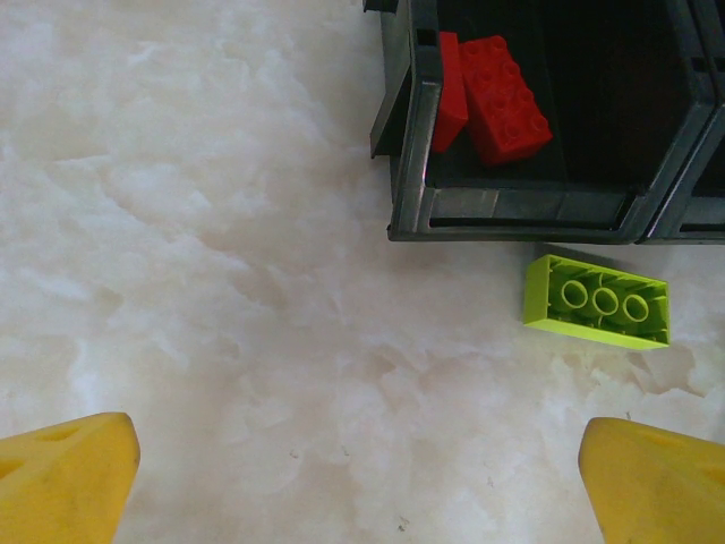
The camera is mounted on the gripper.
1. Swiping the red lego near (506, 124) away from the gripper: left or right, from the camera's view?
right
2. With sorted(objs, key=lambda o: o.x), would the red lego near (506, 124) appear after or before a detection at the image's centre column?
after
